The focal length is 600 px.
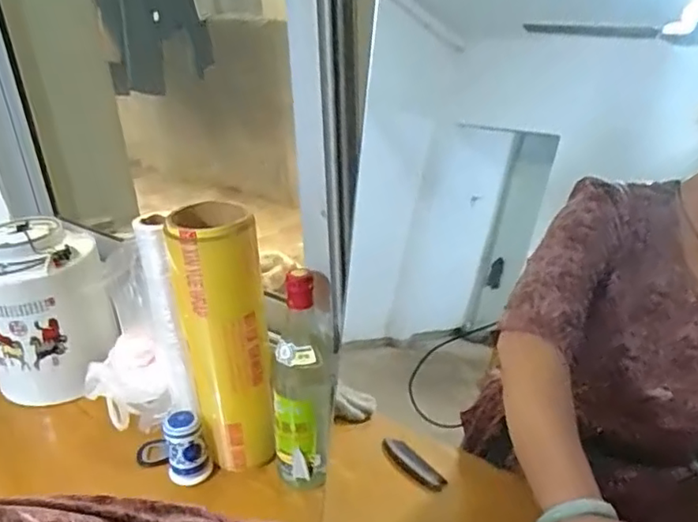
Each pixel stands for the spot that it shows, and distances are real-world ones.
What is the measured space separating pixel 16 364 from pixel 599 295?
31.24 inches

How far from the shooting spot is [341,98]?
552 millimetres

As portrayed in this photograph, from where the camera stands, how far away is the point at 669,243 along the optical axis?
823mm

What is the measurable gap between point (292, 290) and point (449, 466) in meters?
0.47

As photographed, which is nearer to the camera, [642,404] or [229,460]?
[229,460]

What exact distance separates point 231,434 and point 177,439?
0.206 feet

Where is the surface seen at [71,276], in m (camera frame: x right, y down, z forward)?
(-0.354, 0.021, 0.743)

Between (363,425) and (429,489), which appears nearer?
(429,489)

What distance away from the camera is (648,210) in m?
0.82

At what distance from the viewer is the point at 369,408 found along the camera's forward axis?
987 mm

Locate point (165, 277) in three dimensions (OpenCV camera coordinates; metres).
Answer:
(-0.202, 0.019, 0.645)

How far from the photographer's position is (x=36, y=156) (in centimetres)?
144.9

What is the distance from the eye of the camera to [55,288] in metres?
0.77

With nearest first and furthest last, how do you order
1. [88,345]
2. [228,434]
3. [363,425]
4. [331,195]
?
[331,195]
[228,434]
[88,345]
[363,425]

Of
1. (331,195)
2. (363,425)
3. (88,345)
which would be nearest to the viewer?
(331,195)

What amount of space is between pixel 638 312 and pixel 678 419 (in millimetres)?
151

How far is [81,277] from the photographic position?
0.73 meters

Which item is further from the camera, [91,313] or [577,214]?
[577,214]

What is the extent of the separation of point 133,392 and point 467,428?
0.56 meters

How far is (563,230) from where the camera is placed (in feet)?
2.69

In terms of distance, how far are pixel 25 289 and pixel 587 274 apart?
2.387 ft

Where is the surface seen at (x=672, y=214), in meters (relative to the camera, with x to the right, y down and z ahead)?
(0.412, -0.056, 0.822)

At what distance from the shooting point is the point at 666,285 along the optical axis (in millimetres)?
823
